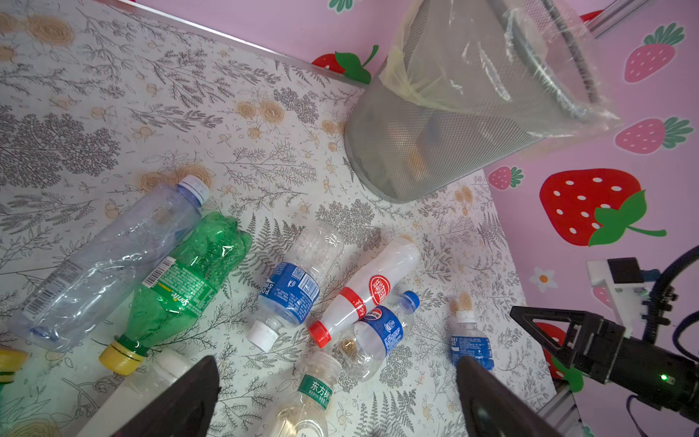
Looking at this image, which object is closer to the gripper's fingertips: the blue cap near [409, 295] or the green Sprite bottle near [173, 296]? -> The green Sprite bottle.
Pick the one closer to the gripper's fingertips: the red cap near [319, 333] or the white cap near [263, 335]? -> The white cap.
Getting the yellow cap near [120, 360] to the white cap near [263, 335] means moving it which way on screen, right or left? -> Right.
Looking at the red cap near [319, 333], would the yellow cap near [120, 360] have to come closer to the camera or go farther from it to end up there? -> Farther.
